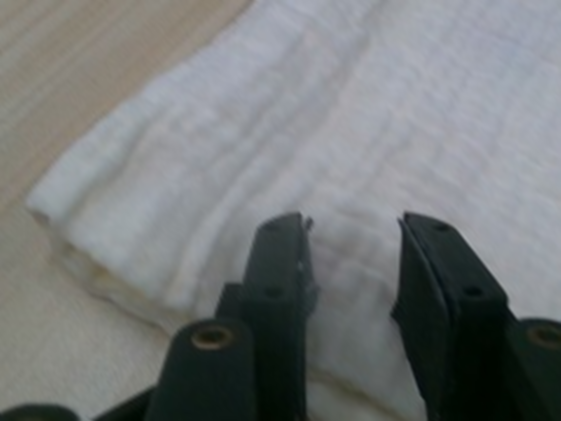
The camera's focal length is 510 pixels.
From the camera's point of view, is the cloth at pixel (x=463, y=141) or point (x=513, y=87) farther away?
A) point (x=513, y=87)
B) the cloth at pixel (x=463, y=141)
A
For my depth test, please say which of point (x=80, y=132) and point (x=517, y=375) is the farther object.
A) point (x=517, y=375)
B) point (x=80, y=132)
B
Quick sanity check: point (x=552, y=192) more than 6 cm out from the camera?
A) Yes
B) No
A
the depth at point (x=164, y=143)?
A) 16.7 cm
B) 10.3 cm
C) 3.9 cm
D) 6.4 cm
B
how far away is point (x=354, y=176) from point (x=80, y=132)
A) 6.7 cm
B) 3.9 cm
A
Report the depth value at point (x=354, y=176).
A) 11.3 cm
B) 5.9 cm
A
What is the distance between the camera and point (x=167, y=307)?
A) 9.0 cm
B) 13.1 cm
A
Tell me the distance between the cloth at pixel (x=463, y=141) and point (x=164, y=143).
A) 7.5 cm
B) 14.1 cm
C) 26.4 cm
A
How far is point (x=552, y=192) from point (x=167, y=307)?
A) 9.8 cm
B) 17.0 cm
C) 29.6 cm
A
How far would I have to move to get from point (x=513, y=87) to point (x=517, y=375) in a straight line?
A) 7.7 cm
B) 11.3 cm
B
